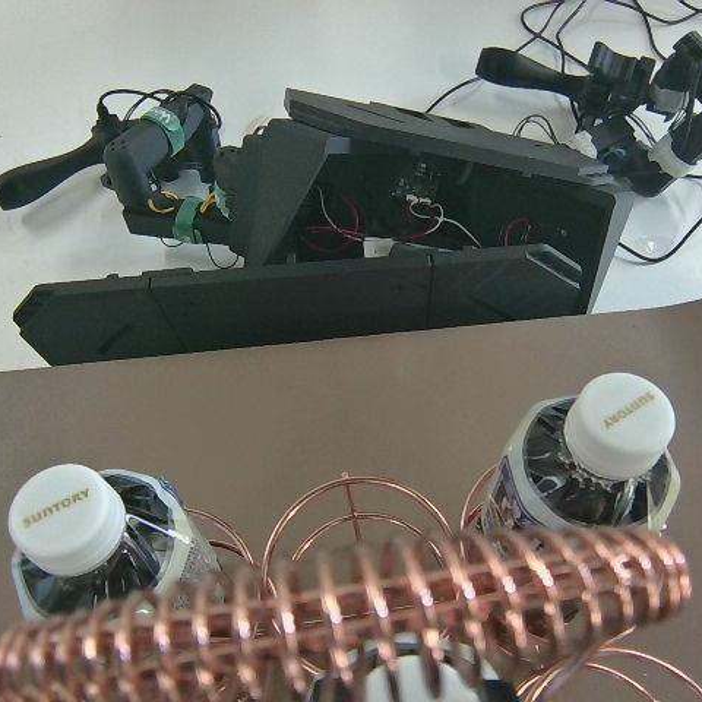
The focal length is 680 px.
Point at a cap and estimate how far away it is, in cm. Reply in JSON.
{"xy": [68, 512], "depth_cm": 21.4}
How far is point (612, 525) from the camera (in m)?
0.24
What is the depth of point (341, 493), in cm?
42.6
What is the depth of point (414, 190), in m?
0.57
